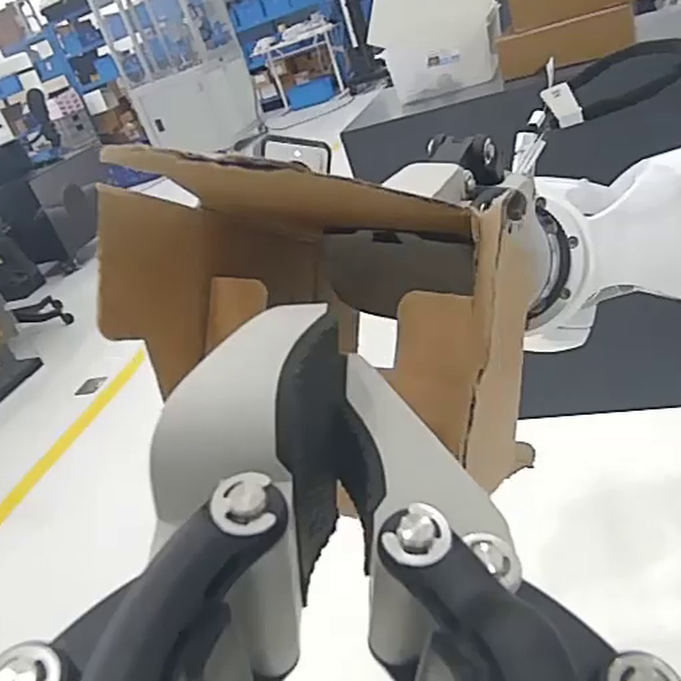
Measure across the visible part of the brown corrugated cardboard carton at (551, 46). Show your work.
Physical size ≈ 21.0 cm
Edges: (499, 60), (635, 24)
Apparent size = √((635 − 499)² + (60 − 24)²) = 141 px
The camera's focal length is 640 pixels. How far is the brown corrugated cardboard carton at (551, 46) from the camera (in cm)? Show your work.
Distance = focal length × physical size ÷ apparent size = 640 × 21.0 ÷ 141 = 95.3 cm
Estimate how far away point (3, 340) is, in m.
3.02
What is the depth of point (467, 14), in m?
1.07
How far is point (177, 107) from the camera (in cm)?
577.9
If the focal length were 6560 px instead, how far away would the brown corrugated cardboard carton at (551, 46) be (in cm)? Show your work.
Distance = focal length × physical size ÷ apparent size = 6560 × 21.0 ÷ 141 = 977.0 cm
